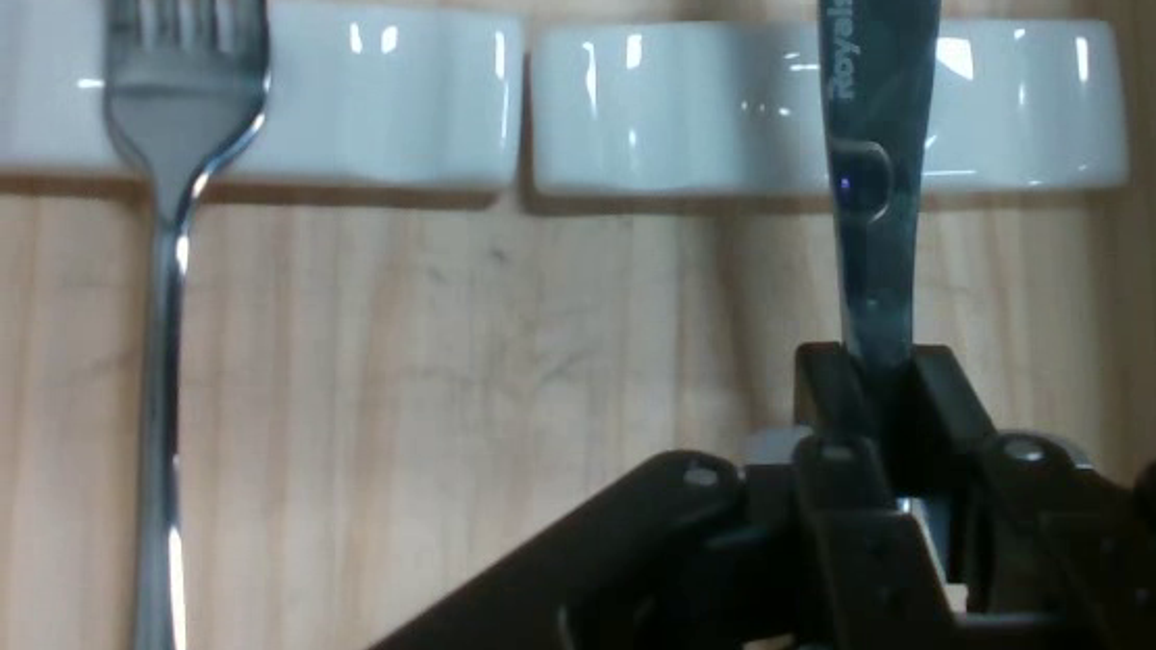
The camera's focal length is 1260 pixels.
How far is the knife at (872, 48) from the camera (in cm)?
16.2
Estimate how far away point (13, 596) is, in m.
0.218
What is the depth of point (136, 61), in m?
0.222
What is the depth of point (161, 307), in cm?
22.1
